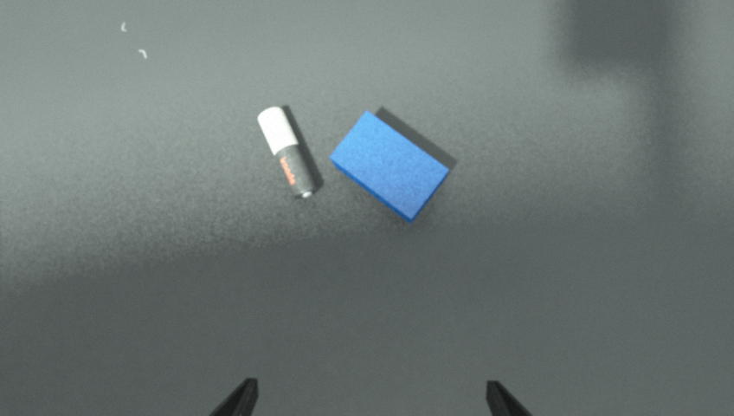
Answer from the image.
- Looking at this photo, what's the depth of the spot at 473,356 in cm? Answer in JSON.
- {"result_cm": 21.7}
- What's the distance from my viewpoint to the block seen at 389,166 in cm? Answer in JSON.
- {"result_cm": 21.5}
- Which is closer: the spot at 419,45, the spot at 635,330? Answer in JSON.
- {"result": "spot at 635,330"}
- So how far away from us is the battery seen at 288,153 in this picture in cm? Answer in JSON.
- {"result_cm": 22.7}
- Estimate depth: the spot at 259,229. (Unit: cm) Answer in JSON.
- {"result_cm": 23.7}
